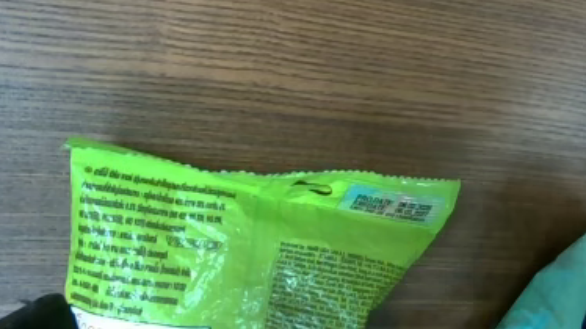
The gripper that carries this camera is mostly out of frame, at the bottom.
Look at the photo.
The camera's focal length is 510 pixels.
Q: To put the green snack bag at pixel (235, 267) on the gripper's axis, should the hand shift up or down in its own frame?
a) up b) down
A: b
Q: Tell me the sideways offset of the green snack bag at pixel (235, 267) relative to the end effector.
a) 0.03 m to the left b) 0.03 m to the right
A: a
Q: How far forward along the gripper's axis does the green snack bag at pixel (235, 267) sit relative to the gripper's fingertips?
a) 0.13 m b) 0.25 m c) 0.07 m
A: c
